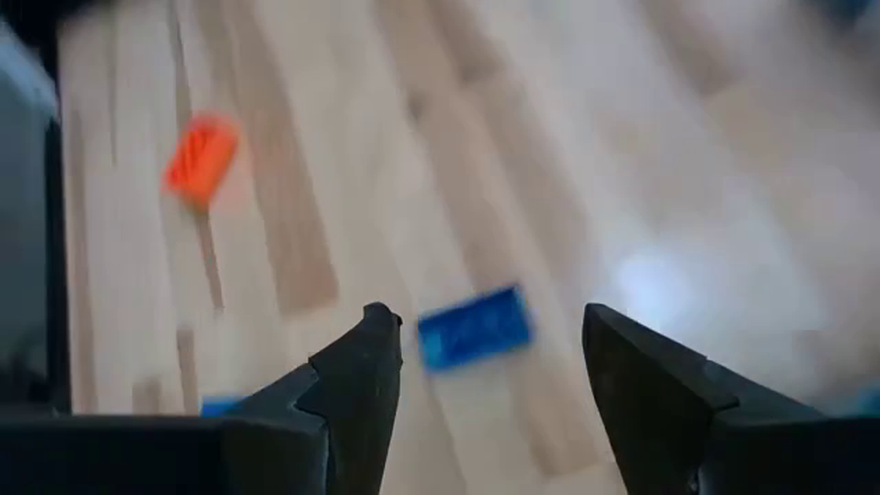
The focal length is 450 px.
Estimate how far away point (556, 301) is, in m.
0.272
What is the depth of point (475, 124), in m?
0.320
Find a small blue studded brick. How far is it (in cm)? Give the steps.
Position in the image: (473, 330)
Edge pixels: (420, 350), (528, 312)
Apparent span = √((528 − 420)² + (350 − 312)²) = 114 px
Real span ≈ 6.8 cm
Depth = focal length × real span / apparent span = 450 × 6.8 / 114 = 26.8 cm
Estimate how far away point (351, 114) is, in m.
0.351
